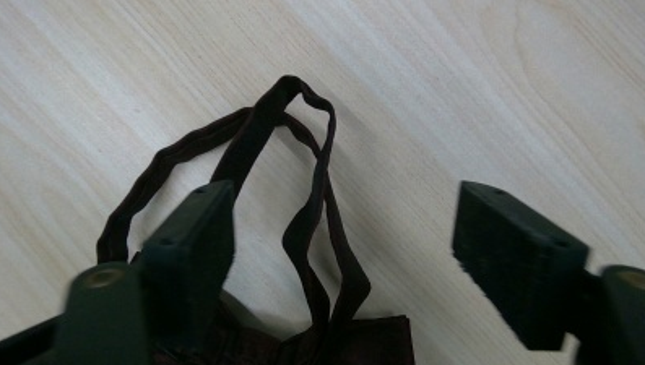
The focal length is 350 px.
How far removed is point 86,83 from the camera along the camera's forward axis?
0.14 meters

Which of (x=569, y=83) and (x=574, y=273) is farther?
(x=569, y=83)

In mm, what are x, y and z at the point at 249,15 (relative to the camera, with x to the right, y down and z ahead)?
(-30, -69, 144)

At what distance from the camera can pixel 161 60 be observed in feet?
0.47

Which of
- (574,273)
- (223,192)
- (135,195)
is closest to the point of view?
(574,273)

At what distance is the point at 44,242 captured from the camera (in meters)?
0.14

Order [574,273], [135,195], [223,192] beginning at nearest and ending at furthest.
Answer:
[574,273] < [223,192] < [135,195]

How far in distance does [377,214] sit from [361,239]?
1.2 centimetres

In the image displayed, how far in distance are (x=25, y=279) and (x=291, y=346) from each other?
11.4 centimetres

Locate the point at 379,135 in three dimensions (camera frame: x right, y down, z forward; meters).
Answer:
(0.023, -0.019, 0.144)

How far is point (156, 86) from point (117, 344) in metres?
0.12

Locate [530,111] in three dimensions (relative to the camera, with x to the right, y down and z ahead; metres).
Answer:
(0.084, -0.029, 0.145)

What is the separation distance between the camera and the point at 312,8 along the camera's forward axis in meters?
0.14

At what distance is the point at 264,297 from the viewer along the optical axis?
0.472ft

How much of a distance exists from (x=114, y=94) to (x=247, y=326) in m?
0.11

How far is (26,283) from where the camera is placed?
5.61 inches

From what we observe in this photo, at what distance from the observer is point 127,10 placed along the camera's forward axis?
0.14 meters

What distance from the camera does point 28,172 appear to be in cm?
14.3

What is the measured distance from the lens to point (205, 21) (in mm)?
143

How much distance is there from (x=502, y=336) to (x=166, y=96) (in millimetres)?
169

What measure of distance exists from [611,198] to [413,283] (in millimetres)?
87

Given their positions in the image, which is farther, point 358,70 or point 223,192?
point 358,70

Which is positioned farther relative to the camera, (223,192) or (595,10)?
(595,10)
